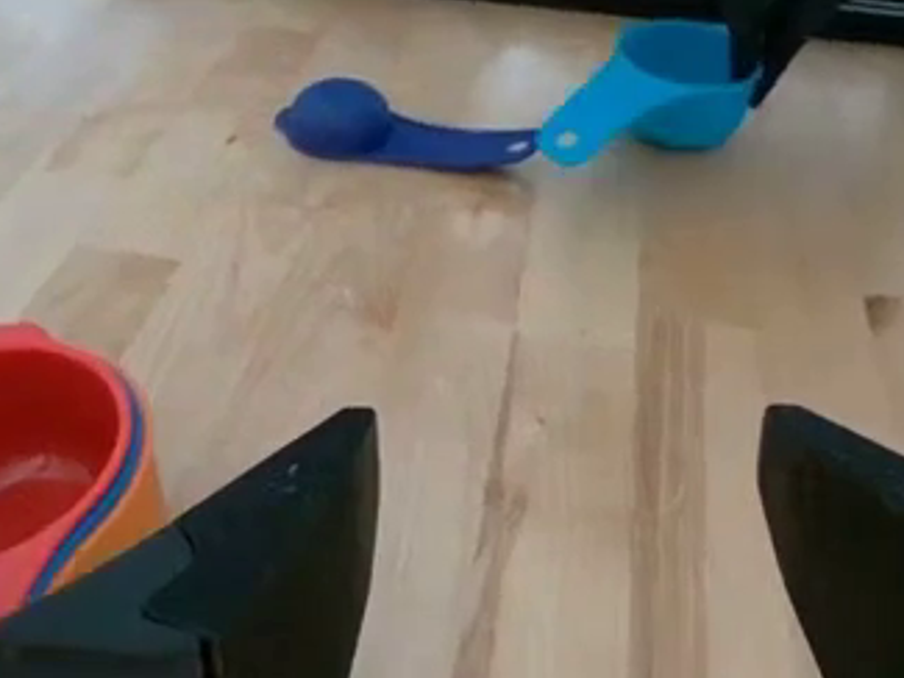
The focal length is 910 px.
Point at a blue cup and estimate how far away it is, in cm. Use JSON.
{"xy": [663, 95], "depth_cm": 40.9}
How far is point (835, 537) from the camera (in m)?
0.09
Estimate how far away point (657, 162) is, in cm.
44.0
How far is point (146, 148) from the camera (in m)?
0.43
